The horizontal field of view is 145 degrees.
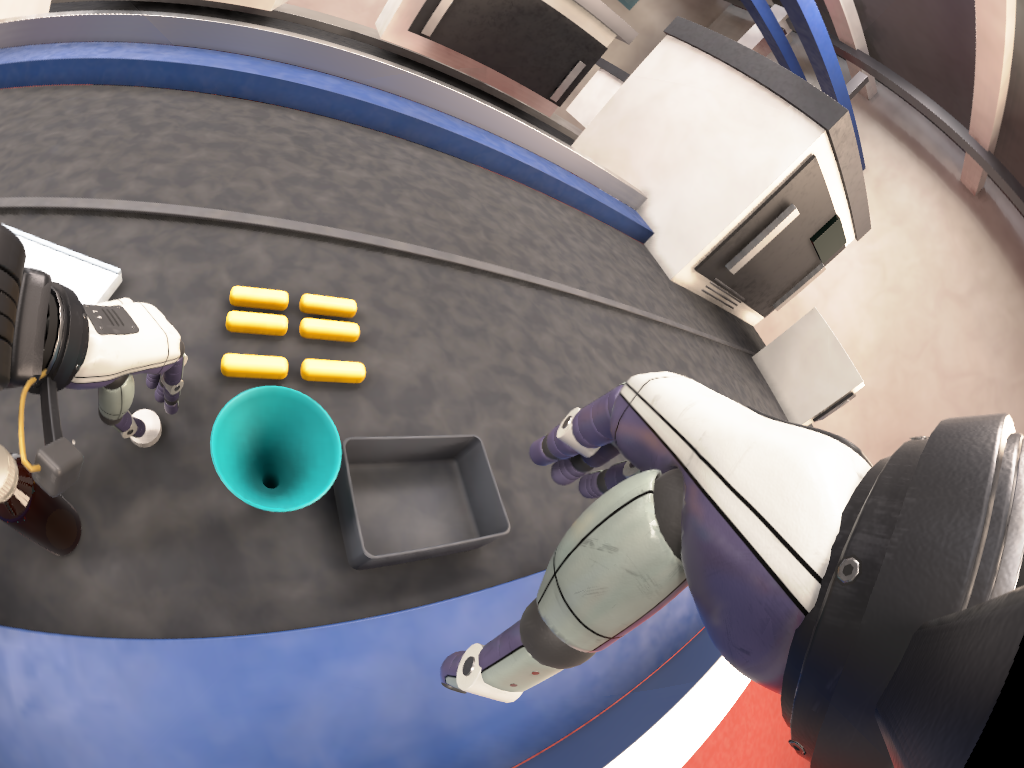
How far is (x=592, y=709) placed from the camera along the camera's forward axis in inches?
11.21

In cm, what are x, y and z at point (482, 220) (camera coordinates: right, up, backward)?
(-6.6, 36.7, -85.5)

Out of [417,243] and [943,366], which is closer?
[417,243]

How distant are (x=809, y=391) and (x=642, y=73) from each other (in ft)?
5.71

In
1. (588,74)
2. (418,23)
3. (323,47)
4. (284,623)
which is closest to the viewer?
(284,623)

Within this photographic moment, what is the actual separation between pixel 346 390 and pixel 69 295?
31.6cm

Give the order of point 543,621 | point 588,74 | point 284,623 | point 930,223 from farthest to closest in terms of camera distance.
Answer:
point 588,74 → point 930,223 → point 284,623 → point 543,621

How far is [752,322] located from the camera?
216.4cm

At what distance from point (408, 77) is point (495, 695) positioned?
126.3 cm

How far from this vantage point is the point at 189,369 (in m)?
0.32

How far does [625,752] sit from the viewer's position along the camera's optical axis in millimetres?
197

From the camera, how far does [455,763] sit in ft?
0.67

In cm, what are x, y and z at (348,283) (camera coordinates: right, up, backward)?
(-22.8, 14.0, -51.9)

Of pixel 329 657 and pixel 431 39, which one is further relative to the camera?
pixel 431 39

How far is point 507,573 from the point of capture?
0.41m

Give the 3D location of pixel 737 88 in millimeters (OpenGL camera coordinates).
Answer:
(943, 1235, -1181)

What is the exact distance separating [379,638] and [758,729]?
267.7cm

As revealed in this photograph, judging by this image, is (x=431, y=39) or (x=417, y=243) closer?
(x=417, y=243)

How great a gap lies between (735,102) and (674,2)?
5.29 meters

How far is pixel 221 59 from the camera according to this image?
0.56 meters

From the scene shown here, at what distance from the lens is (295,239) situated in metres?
0.50

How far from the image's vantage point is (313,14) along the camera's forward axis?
1789mm

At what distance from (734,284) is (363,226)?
1.67m
